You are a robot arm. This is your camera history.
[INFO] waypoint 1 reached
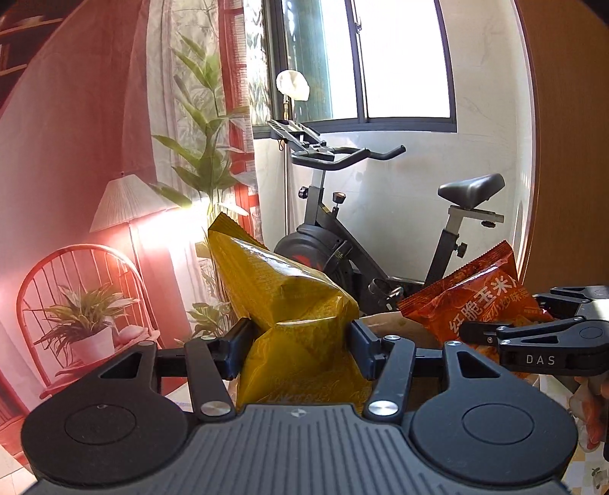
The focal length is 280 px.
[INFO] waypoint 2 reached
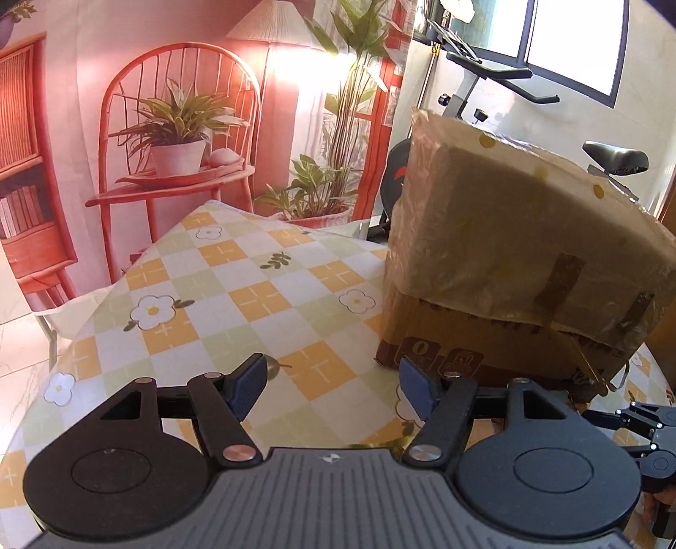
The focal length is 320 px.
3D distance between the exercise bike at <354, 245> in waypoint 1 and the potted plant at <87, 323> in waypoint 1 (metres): 0.999
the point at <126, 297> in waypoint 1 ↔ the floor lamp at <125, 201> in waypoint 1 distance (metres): 0.266
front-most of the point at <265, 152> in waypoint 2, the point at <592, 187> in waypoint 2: point at <592, 187> in waypoint 2
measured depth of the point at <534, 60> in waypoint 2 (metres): 0.964
